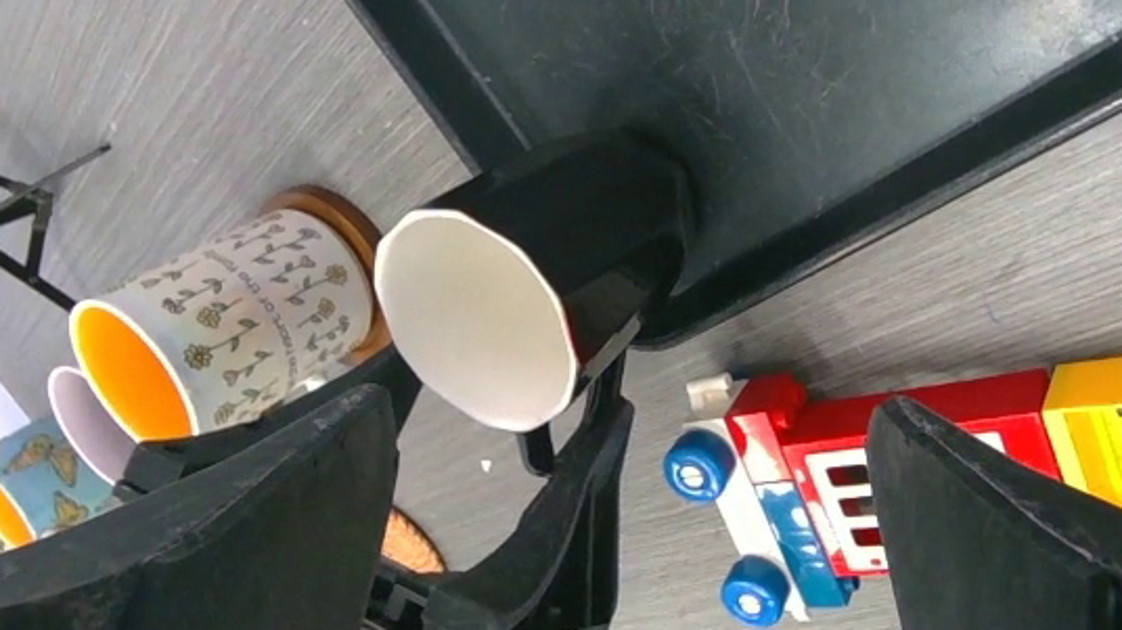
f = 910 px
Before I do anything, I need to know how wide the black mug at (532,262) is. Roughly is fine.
About 78 mm.
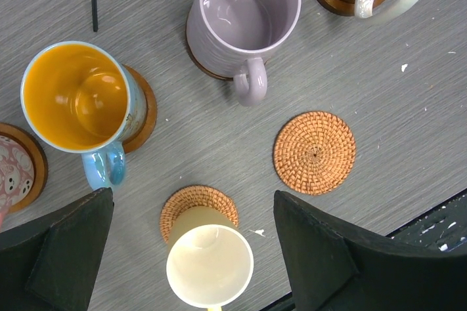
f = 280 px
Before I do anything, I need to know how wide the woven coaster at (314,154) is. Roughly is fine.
About 108 mm.
